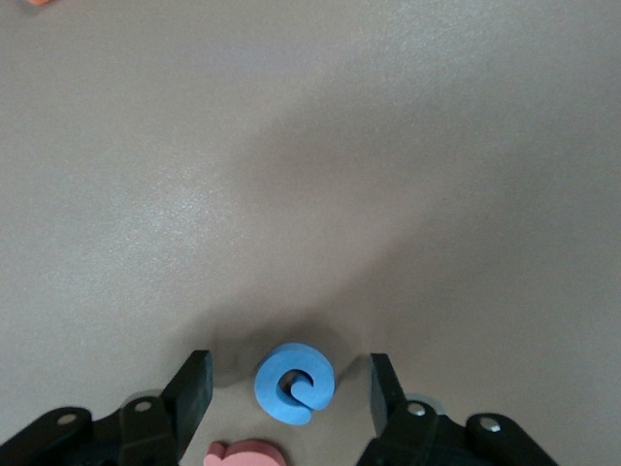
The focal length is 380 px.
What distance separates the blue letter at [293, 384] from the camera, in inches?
6.0 in
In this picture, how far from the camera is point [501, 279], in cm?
15.6 cm
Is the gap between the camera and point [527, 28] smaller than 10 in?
yes
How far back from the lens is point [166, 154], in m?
0.145 m
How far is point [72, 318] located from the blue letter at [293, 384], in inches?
3.7 in
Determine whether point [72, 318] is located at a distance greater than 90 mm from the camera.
yes
